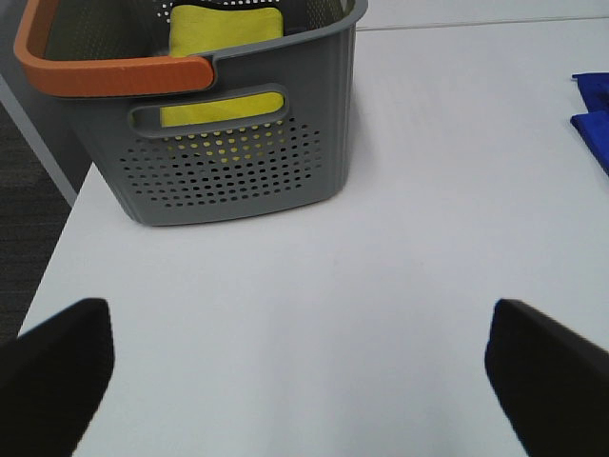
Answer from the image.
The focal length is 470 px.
Side of the orange handle seen at (105, 71) with respect to the end effector: left or right? -> left
To line the tool tip up with the orange handle seen at (105, 71), do you move up or down in the image? -> up
